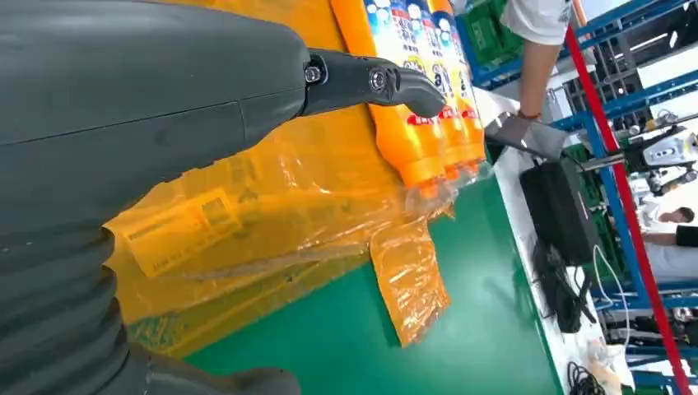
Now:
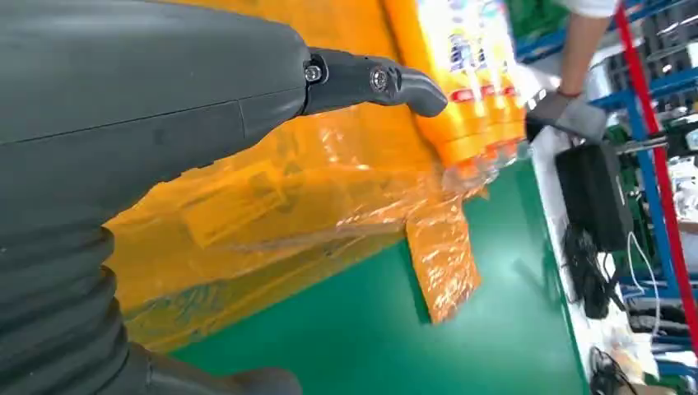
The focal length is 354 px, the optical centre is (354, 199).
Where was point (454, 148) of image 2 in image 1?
[414, 170]
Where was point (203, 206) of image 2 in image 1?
[153, 236]
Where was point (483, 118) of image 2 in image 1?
[442, 140]
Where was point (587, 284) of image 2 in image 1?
[558, 298]
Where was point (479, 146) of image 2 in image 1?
[439, 166]
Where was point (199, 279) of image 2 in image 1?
[148, 311]
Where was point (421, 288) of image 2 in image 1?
[389, 310]
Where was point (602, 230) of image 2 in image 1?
[568, 244]
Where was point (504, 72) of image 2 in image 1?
[463, 96]
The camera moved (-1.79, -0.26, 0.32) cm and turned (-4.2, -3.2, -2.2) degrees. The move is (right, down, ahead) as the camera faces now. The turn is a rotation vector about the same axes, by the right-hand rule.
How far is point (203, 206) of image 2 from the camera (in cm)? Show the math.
In image 1: (153, 236)
Lens distortion: small
Corrected for the turn = (153, 236) rotated by (4.2, 3.2, 2.2) degrees = (178, 202)
Disparity in x = 178 - 203 = -25 px
Pixels from centre = 178 - 354 = -176 px
Depth = (focal length × move right - pixels from centre × move ahead) / disparity = (354 × (-1.79) - (-176) × 0.32) / (-25) = (-633.66 - (-56.32)) / (-25) = -577.34 / (-25) = 23.1 cm
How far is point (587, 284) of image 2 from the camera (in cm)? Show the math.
In image 1: (558, 298)
Lens distortion: small
Corrected for the turn = (558, 298) rotated by (4.2, 3.2, 2.2) degrees = (577, 282)
Disparity in x = 577 - 587 = -10 px
Pixels from centre = 577 - 354 = 223 px
Depth = (focal length × move right - pixels from centre × move ahead) / disparity = (354 × (-1.79) - 223 × 0.32) / (-10) = (-633.66 - 71.36) / (-10) = -705.02 / (-10) = 70.5 cm
